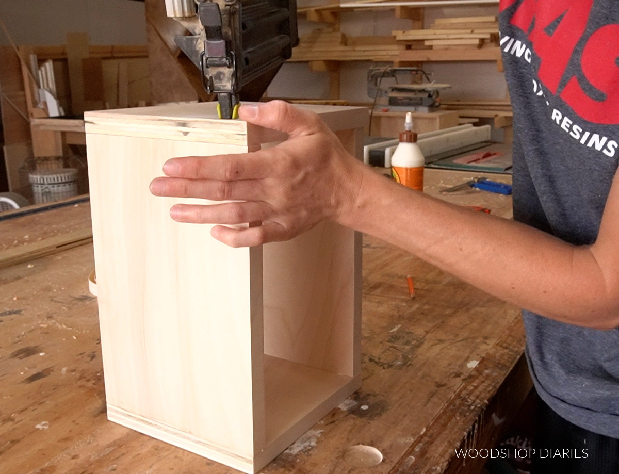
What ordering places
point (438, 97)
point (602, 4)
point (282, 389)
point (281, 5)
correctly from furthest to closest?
point (438, 97), point (281, 5), point (282, 389), point (602, 4)

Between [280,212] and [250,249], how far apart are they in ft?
0.19

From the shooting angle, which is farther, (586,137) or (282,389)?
(282,389)

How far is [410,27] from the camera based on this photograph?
15.1 feet

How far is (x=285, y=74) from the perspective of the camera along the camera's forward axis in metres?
5.33

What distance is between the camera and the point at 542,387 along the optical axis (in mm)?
886

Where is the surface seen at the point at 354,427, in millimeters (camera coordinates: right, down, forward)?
(60, 255, 805)

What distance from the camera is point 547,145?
2.59 ft

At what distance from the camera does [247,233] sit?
0.63m

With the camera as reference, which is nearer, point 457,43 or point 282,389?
point 282,389

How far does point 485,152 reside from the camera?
8.70 feet

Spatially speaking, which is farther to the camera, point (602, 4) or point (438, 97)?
point (438, 97)

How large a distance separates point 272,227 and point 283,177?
58 millimetres

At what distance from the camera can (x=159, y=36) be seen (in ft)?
6.24

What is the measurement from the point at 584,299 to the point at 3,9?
4036 millimetres

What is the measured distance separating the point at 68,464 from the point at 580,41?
0.79 m

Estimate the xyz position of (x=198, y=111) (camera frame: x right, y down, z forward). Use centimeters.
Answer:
(-14, -16, 77)

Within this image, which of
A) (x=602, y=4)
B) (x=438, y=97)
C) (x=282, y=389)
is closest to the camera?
(x=602, y=4)

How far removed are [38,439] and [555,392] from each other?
2.31ft

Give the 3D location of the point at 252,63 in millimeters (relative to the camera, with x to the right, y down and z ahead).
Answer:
(-81, -248, 855)

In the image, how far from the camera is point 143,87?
14.2 ft

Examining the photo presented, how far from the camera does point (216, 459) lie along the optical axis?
29.5 inches

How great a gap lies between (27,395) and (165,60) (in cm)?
135
